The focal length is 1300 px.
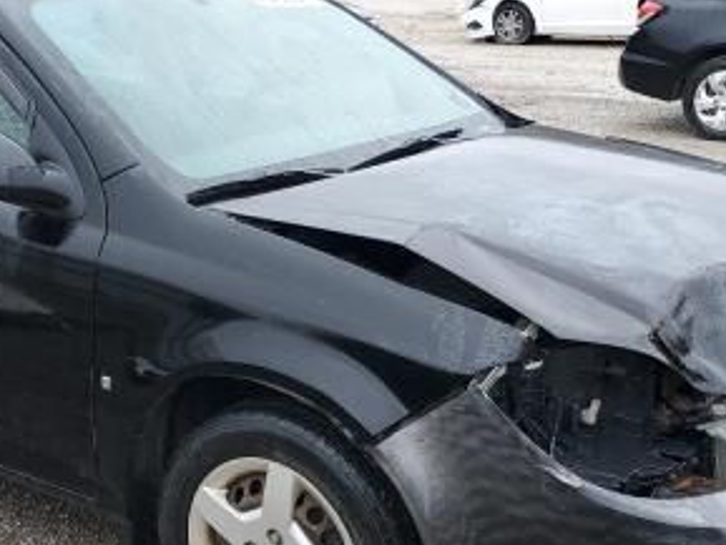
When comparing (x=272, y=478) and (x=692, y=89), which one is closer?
(x=272, y=478)

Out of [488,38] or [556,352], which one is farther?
[488,38]

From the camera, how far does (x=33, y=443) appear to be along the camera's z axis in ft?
10.8

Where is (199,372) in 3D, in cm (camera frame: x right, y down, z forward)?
(-37, 23, 292)

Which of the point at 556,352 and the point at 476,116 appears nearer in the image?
the point at 556,352

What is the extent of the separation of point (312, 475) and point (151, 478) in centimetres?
55

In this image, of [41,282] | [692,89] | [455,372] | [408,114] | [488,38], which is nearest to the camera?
[455,372]

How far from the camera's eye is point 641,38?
10906mm

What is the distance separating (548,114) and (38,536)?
9433mm

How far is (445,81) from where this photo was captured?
14.3 ft

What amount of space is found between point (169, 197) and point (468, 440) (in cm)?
95

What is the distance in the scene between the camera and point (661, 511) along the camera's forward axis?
257 cm

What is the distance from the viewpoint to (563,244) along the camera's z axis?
2935mm

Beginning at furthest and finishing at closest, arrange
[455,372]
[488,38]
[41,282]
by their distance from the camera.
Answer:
[488,38]
[41,282]
[455,372]

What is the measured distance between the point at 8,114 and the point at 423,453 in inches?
56.0

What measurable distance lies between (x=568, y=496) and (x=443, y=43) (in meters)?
18.6

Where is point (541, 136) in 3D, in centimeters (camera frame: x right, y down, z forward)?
(53, -41, 403)

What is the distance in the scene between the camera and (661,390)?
108 inches

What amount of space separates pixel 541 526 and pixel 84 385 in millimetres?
1194

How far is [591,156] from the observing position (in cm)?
377

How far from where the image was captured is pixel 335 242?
2868mm

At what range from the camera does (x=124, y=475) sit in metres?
3.13

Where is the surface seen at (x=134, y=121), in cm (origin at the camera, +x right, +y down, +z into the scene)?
(-57, -38, 323)
